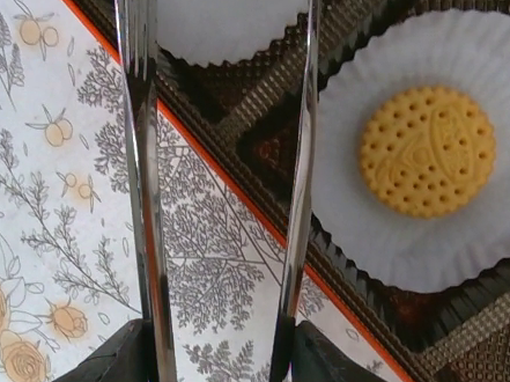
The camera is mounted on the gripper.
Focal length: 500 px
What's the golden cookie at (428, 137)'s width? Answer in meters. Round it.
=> about 0.05 meters
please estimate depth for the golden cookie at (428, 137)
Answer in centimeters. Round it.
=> about 18 centimeters
